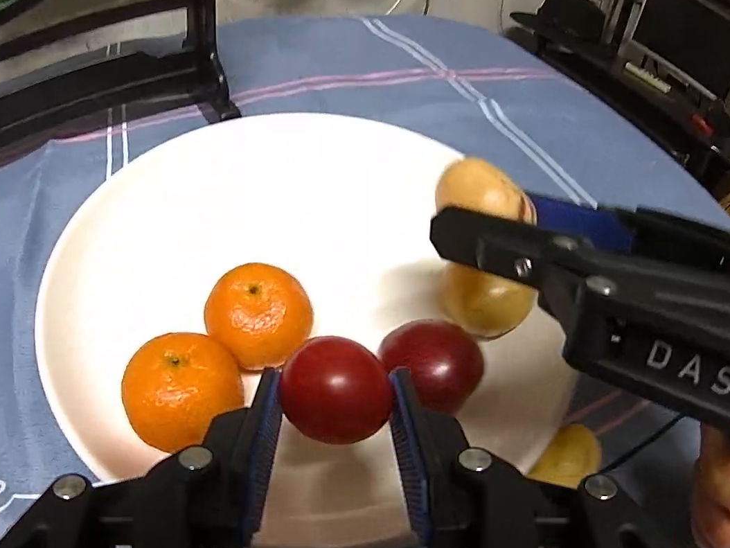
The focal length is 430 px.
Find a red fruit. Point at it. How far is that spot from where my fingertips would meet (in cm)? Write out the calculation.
Where the fingertips would meet: at (332, 380), depth ~ 13.1 cm
Red fruit: at (334, 388), depth ~ 10.0 cm
Ahead = object depth - fingertip depth = 10.0 - 13.1 = -3.1 cm
Right of the fingertips ~ 0.1 cm
Down from the fingertips ~ -0.6 cm
Total distance = sqrt(ahead**2 + right**2 + down**2) = sqrt((-3.1)**2 + 0.1**2 + (-0.6)**2) = 3.2 cm
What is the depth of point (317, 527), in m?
0.121
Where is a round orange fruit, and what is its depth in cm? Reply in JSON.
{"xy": [181, 382], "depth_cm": 13.1}
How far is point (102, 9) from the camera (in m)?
0.235
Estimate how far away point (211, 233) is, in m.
0.229
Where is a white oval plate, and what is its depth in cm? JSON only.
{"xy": [323, 197], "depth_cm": 25.4}
